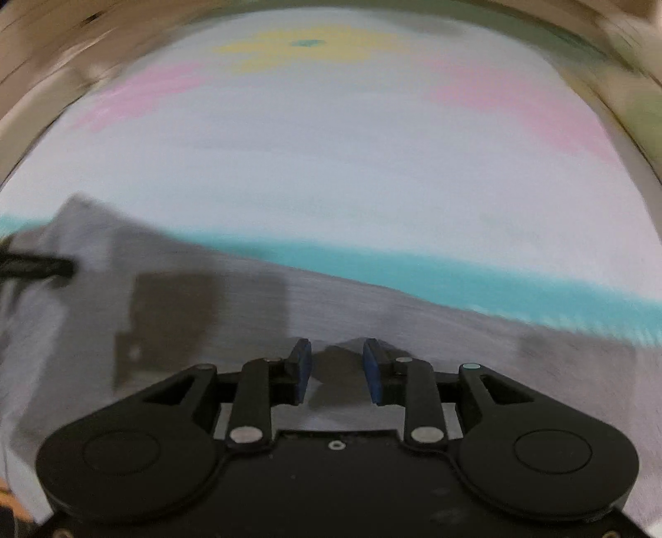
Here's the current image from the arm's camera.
Operator: How much distance separates the camera from the point at <240, 487> (cm)?
Robot: Somewhere near 4.4 cm.
Operator: For this image, is the camera closer to the point at <168, 385> or not, when compared with the point at <155, 164>?
Robot: yes
Operator: Now determine: the point at <126, 194> or the point at <250, 420>, which is farther from the camera?
Robot: I'd go with the point at <126, 194>.
Operator: How far does the point at <112, 158> lie from the point of view of this shot (cm)?
Robot: Somewhere near 30.3 cm.
Operator: Using depth, how far is the point at <142, 150> from the point at <168, 385> (cm)?
Robot: Best guess: 35.9 cm.
